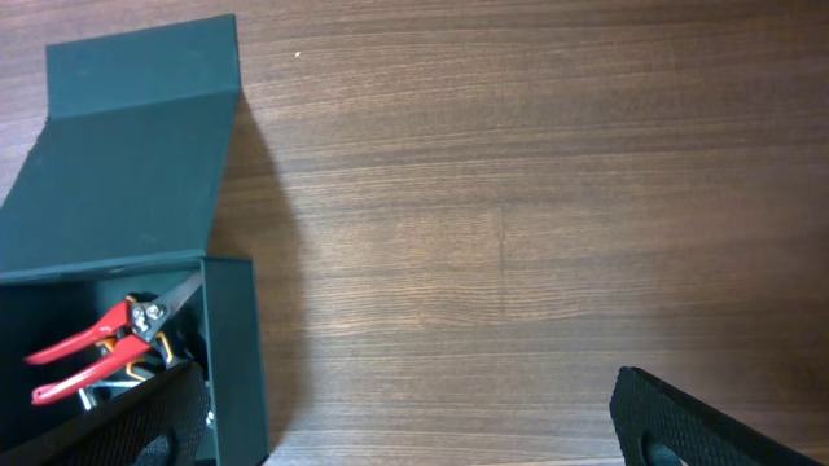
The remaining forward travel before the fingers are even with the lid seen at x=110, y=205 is ten inches.
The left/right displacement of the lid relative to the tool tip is ten inches left.
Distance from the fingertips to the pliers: fourteen inches.
